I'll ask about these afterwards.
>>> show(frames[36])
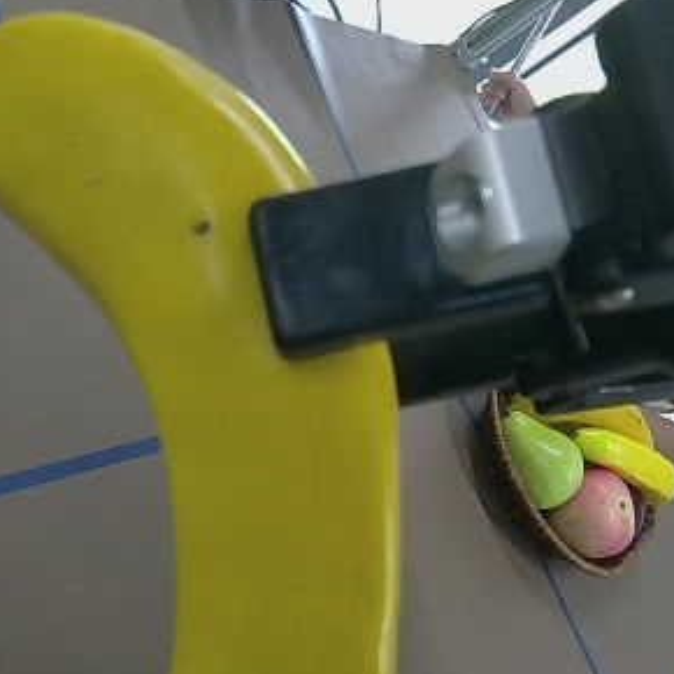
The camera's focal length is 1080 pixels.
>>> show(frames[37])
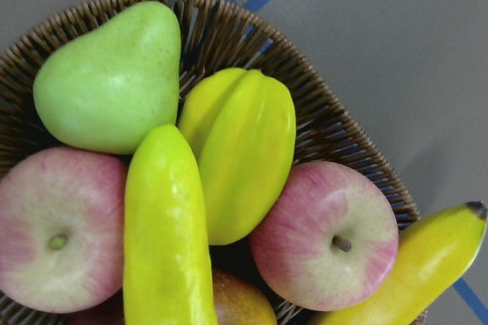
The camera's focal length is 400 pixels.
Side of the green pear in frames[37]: left.
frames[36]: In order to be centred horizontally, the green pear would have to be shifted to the left.
